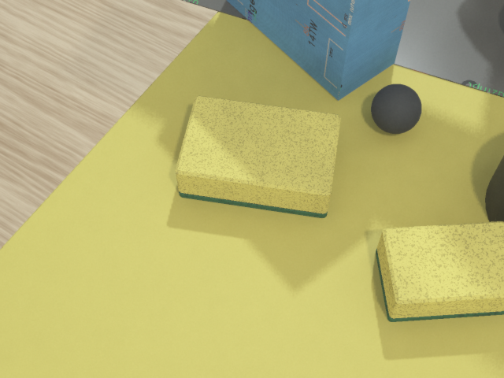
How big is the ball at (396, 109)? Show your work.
True size: about 3.9 cm
Edges: (396, 83), (396, 133)
Size in pixels = 133 - 83 = 50 px
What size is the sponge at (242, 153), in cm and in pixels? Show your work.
True size: about 11.3 cm
Edges: (182, 145), (334, 166)
Size in pixels = sqrt((334 - 182)^2 + (166 - 145)^2) = 153 px
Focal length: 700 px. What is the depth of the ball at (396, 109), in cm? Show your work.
Distance = focal length * true size / size in pixels = 700 * 3.9 / 50 = 54.6 cm
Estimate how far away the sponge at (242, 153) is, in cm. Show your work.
Distance = focal length * true size / size in pixels = 700 * 11.3 / 153 = 51.7 cm
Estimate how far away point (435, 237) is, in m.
0.483
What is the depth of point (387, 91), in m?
0.548
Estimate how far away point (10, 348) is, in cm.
47.7
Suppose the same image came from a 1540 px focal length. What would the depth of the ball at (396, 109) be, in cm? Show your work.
Distance = focal length * true size / size in pixels = 1540 * 3.9 / 50 = 120.1 cm
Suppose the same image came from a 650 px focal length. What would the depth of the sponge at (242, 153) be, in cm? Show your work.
Distance = focal length * true size / size in pixels = 650 * 11.3 / 153 = 48.0 cm
